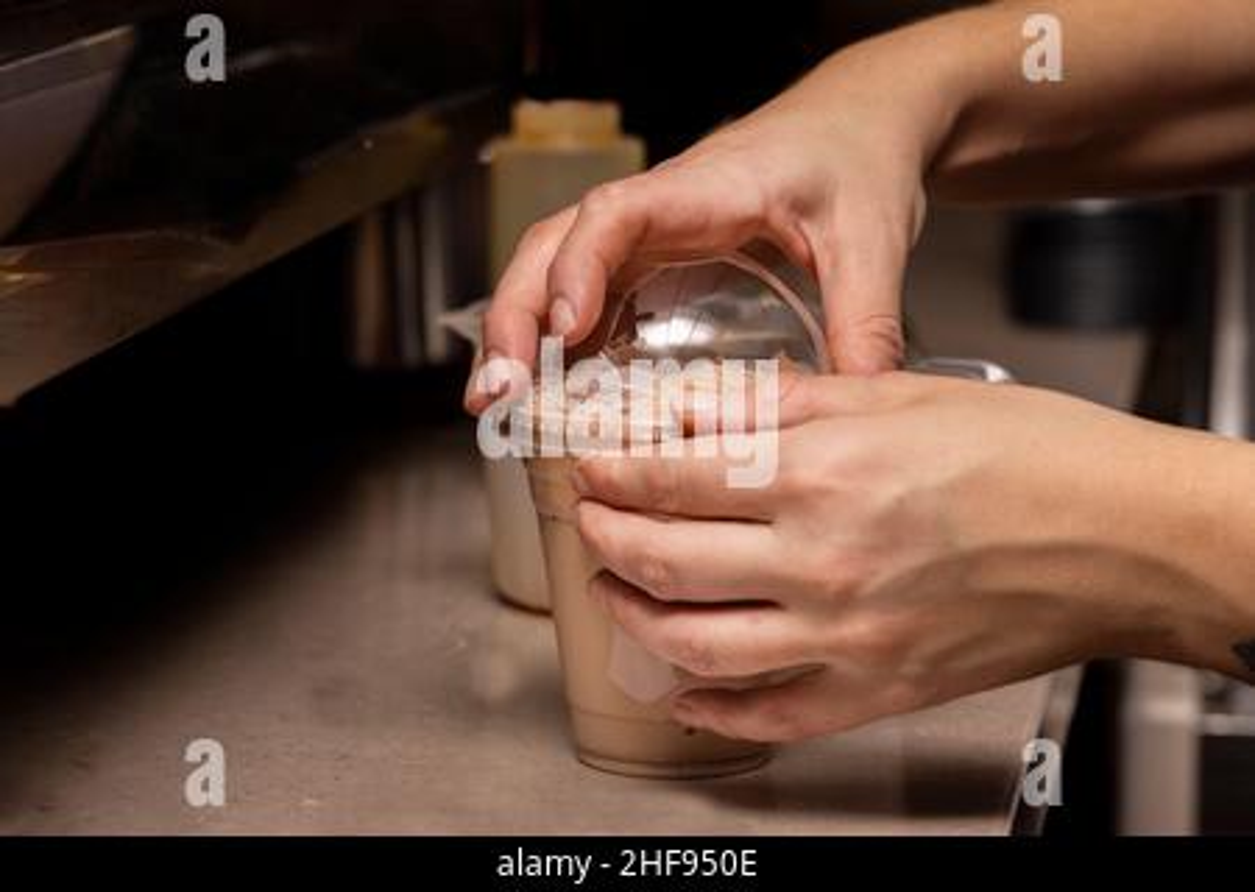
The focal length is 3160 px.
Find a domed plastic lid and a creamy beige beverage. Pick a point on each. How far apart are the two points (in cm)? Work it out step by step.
Domed plastic lid: pixel (712, 316), depth ≈ 102.8 cm
Creamy beige beverage: pixel (614, 662), depth ≈ 96.9 cm
Offset in the image plane ≈ 11.3 cm
Depth offset = 102.8 − 96.9 = 5.9 cm
Total distance = √(offset in the image plane² + depth offset²) = √(11.3² + 5.9²) = 12.7 cm
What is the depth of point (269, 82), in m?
1.196
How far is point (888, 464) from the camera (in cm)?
90.2
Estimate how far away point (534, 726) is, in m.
1.035
